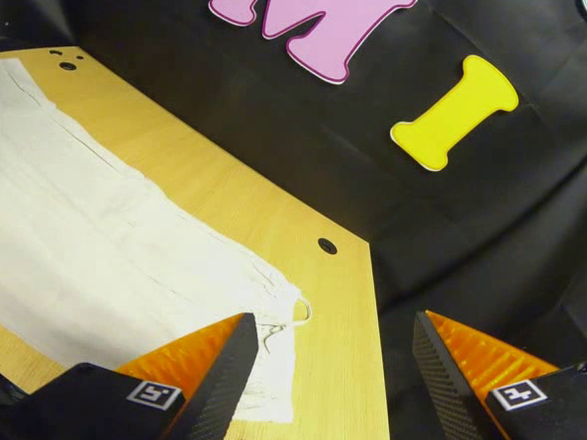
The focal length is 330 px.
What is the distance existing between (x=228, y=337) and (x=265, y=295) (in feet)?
1.17

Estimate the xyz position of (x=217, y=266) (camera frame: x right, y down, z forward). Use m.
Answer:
(-0.116, 0.081, 0.470)

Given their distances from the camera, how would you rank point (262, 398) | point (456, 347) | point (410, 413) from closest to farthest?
1. point (456, 347)
2. point (262, 398)
3. point (410, 413)

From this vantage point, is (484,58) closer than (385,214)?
Yes

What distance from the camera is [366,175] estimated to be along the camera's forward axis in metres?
0.75

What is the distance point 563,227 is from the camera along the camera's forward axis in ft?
1.93

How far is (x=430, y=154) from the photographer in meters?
0.67

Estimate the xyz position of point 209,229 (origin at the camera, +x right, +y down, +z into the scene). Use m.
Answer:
(-0.142, 0.021, 0.525)

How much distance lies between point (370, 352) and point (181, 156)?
1.911 ft

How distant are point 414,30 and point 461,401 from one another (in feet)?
2.23

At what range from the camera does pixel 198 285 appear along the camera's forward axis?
0.42 meters

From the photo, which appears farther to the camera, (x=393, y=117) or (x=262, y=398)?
(x=393, y=117)

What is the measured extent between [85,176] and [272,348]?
1.310 ft

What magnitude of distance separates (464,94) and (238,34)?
0.52 m

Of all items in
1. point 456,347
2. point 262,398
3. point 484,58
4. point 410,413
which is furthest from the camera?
point 410,413

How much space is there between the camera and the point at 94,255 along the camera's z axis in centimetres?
34.1

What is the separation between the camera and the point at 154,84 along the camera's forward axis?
0.70 metres

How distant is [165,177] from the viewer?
0.57 metres

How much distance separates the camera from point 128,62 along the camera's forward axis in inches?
26.22

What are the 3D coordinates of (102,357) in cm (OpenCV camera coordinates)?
(-19.7, 16.3, 25.1)

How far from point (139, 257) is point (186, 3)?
0.61m

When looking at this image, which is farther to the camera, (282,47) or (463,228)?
(463,228)

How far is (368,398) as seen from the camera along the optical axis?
40.0 cm
